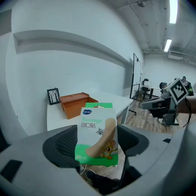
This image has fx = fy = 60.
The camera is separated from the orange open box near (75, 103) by 47.3 centimetres.
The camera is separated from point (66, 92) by 71.4 centimetres.
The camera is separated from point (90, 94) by 85.8 centimetres.
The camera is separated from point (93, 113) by 10.5 centimetres.
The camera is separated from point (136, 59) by 157.4 centimetres.
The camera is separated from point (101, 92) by 94.6 centimetres.
